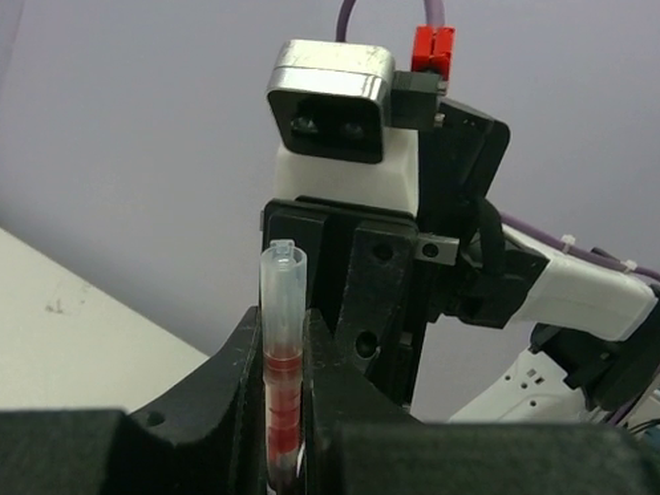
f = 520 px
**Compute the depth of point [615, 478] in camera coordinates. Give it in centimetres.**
3.2

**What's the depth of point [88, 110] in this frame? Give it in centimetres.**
79.2

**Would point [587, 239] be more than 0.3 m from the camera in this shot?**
Yes

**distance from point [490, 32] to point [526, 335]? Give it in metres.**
0.411

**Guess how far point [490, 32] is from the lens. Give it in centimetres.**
65.4

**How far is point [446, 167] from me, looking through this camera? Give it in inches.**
10.2

